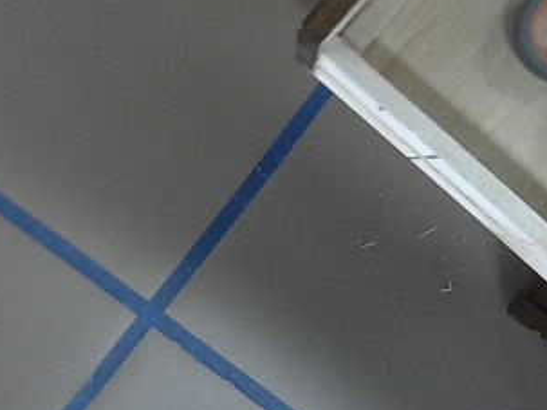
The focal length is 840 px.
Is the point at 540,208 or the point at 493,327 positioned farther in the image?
the point at 493,327

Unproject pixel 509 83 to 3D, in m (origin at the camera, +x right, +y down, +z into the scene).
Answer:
(0.096, -0.049, 0.338)

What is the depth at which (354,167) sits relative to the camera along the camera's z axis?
18.06 inches

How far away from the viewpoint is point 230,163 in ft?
1.486

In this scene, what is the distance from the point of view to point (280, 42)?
451mm

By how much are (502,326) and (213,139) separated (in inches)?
7.67

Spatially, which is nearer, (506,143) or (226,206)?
(506,143)

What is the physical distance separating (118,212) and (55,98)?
68mm

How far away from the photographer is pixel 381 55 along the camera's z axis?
33.4 cm

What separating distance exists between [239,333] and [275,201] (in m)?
0.075

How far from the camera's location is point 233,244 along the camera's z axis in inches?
17.92

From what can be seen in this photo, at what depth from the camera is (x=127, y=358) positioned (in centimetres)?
45.4

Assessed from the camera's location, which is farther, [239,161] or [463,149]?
[239,161]

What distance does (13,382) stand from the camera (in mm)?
448

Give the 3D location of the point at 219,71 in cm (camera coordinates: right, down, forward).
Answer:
(-2.9, -7.2, 44.9)

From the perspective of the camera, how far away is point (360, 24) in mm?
326

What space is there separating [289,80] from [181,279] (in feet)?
0.402

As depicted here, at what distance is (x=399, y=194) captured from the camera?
46.2cm

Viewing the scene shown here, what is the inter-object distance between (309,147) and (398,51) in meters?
0.129

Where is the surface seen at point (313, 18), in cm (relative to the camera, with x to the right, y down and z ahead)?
(1.5, -7.0, 31.6)

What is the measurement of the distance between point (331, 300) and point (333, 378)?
0.145 ft
